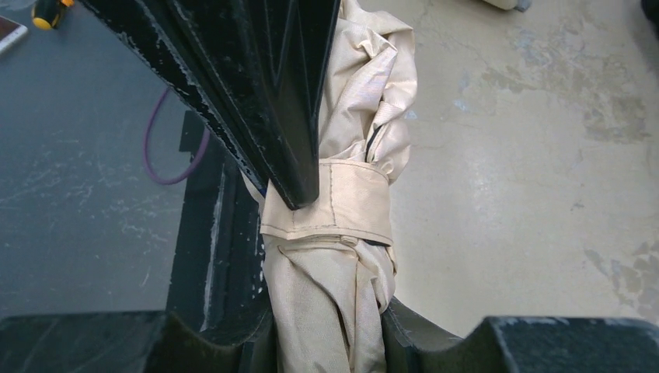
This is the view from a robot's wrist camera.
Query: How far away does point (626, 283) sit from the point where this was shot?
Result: 0.369 m
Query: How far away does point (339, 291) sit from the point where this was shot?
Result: 0.099 m
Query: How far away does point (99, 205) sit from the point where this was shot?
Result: 0.438 m
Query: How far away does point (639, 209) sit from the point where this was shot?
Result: 0.396 m
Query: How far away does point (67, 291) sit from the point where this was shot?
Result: 0.402 m
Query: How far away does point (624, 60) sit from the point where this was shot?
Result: 0.469 m
